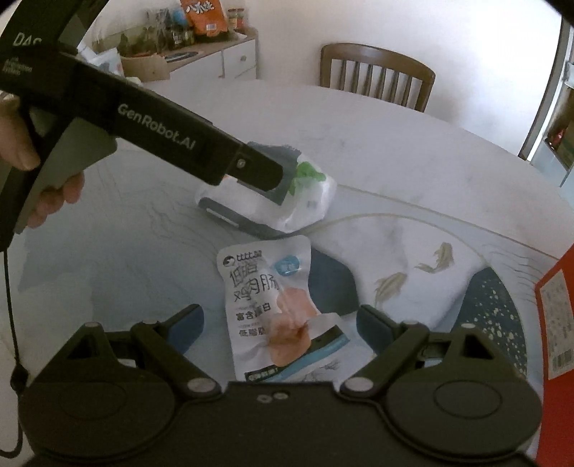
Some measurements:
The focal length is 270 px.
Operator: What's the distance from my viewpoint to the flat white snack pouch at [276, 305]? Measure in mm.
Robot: Looks like 162 millimetres.
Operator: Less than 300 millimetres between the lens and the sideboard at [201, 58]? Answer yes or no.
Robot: No
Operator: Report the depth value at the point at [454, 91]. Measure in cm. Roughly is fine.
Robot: Looks like 79 centimetres.
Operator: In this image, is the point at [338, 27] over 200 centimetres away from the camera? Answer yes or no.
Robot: No
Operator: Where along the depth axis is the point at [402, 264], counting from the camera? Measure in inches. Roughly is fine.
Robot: 8 inches from the camera.
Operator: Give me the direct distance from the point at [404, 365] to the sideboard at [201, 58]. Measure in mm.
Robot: That's roughly 848 millimetres.
